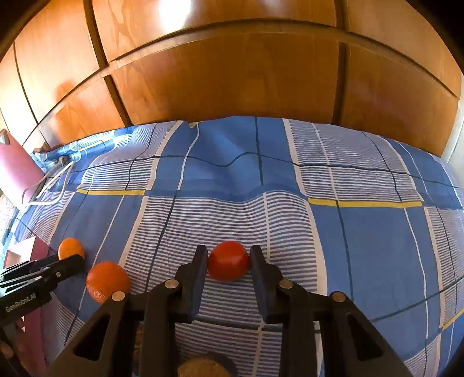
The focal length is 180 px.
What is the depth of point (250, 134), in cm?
20.7
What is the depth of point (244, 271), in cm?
11.4
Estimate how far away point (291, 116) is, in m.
0.249
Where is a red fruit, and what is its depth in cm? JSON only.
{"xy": [228, 260], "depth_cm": 11.1}
